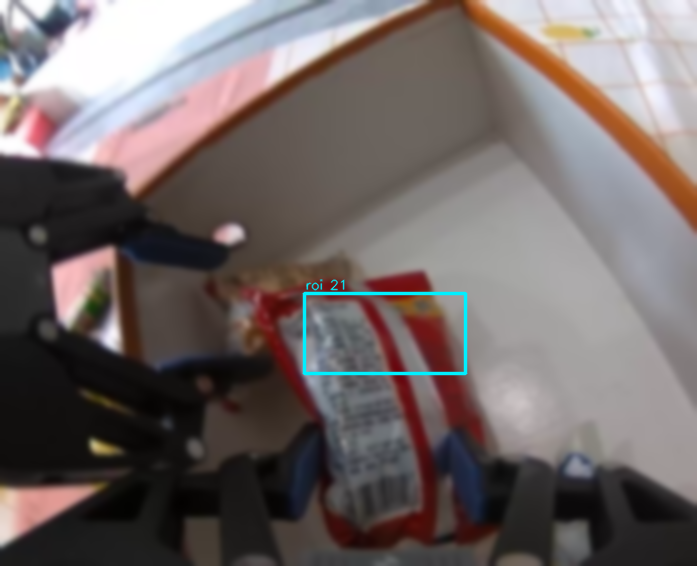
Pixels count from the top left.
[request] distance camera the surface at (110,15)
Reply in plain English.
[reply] The surface at (110,15) is at a depth of 140.4 centimeters.
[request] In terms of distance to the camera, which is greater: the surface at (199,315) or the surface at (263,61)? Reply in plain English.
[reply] Depth comparison of the surface at (199,315) and the surface at (263,61): the farther is the surface at (263,61).
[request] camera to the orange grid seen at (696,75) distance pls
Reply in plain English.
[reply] Measured from the camera, the orange grid seen at (696,75) is 23.4 centimeters away.
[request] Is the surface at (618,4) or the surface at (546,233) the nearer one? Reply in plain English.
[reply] The surface at (618,4) and the surface at (546,233) differ in depth, and the closer of them is the surface at (546,233).
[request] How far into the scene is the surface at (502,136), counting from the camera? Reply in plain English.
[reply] Seen from the camera, the surface at (502,136) lies at a depth of 26.3 centimeters.
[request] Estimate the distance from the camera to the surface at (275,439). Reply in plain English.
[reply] The surface at (275,439) has a depth from the camera of 24.7 centimeters.
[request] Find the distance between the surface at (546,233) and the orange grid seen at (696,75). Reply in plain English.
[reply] The real-world distance between the surface at (546,233) and the orange grid seen at (696,75) is approximately 19.4 centimeters.
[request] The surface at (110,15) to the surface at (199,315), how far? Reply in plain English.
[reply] Straight-line distance, the surface at (110,15) to the surface at (199,315): 183.2 centimeters.
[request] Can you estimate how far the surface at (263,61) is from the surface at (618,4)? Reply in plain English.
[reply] The surface at (618,4) and the surface at (263,61) sit about 35.5 centimeters from each other.
